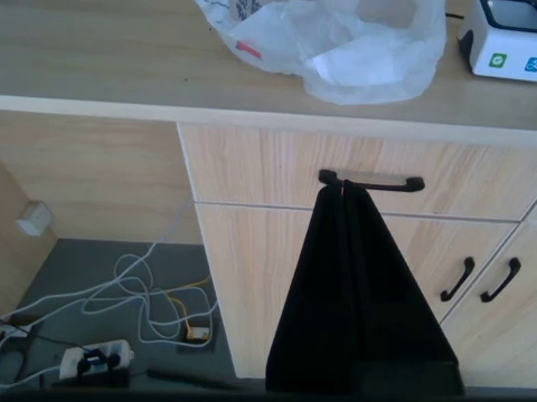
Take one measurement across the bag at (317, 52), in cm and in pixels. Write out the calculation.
Physical size ≈ 22.5 cm
Opposite edges: (232, 52), (443, 52)
Apparent size = 443 − 232 = 211 px
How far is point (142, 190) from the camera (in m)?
1.13
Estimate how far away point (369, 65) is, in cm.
29.1
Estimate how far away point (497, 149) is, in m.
0.42
